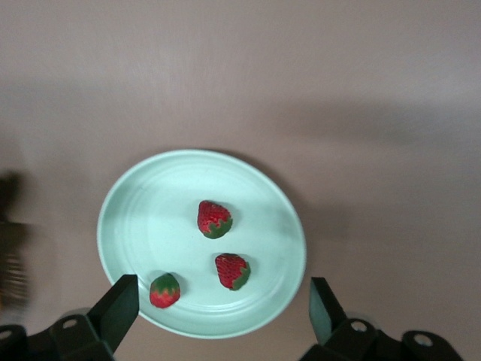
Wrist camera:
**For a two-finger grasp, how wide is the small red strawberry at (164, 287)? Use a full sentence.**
In reality, the small red strawberry at (164, 287) is 31 millimetres wide.

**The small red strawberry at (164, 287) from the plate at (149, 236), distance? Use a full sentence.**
The 3D distance between the small red strawberry at (164, 287) and the plate at (149, 236) comes to 53 millimetres.

